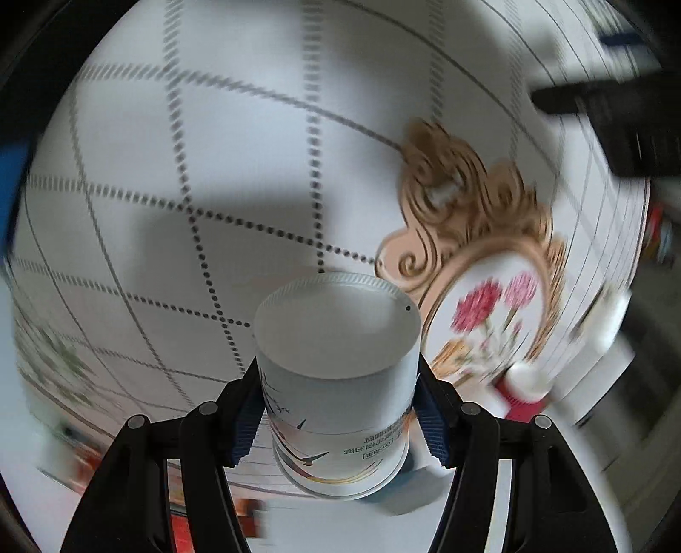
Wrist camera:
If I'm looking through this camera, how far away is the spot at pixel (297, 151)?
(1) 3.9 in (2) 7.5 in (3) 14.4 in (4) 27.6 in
1
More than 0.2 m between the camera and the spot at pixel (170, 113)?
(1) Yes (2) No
2
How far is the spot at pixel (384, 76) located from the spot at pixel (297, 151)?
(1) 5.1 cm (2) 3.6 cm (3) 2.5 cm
1
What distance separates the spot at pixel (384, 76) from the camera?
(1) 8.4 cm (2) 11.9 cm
1
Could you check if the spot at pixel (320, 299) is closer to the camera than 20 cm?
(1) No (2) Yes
2
